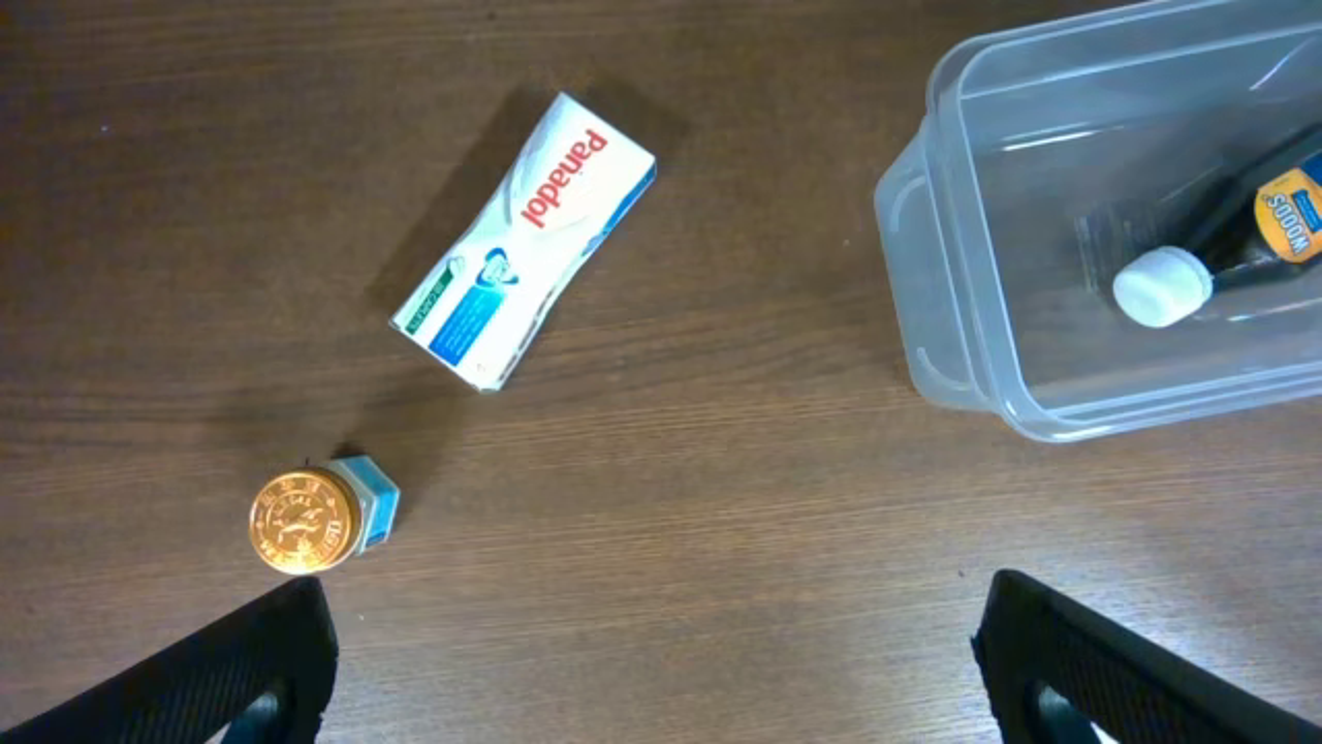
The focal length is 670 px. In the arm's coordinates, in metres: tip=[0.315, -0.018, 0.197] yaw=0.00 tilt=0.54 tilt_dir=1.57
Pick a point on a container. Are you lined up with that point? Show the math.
Container: at (1099, 110)
Going straight down, the gripper lands at: (659, 486)
Error right in the image ≈ 0.191 m
Error up in the image ≈ 0.167 m
Image right, in the arm's axes = (cos(yaw), sin(yaw)) = (cos(0.00), sin(0.00)) = (1.000, 0.000)
Image up, in the arm's axes = (-sin(yaw), cos(yaw)) = (0.000, 1.000)
Move = error right · image right + error up · image up = 0.191 · (1.000, 0.000) + 0.167 · (0.000, 1.000) = (0.191, 0.167) m
Target = tip + move = (0.315, -0.018) + (0.191, 0.167) = (0.506, 0.149) m
Length of the move = √(0.191² + 0.167²) = 0.254 m
Lined up (within 0.02 m)? 0.254 ≥ 0.02, so no
